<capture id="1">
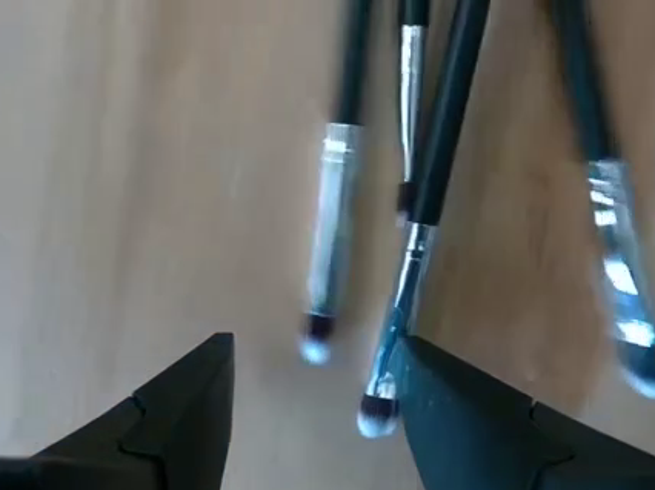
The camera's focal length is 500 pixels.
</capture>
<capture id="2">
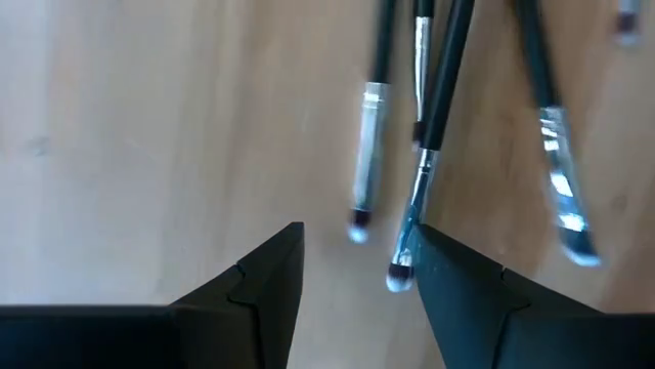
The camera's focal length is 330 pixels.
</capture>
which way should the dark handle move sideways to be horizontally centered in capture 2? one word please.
left
